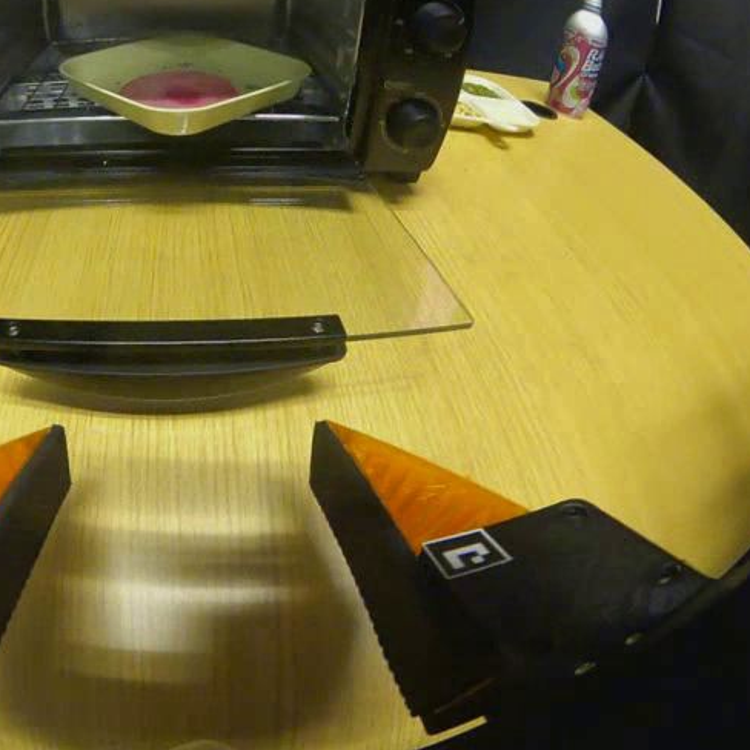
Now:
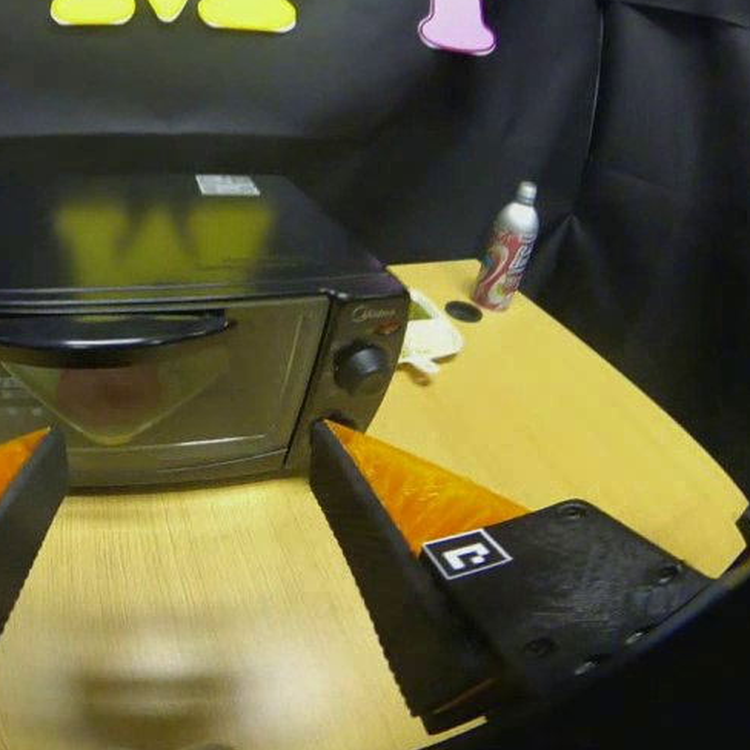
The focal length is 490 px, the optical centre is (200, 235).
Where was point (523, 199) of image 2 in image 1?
[590, 7]
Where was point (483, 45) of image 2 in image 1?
out of view
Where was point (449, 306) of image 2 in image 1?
[522, 101]
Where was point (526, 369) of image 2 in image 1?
[599, 162]
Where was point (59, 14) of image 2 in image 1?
out of view
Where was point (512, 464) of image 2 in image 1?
[594, 224]
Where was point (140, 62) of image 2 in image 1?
out of view
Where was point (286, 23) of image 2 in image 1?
out of view
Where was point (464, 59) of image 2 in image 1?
out of view
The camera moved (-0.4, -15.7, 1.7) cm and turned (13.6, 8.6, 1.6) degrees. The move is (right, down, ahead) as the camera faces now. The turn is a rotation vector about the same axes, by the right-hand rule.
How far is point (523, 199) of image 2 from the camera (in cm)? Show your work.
In image 1: (590, 7)
Lens distortion: too large to triangulate
Depth ≈ 48.2 cm
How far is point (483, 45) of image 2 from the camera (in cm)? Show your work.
In image 1: out of view, so can't triangulate
Depth ≈ 66.3 cm
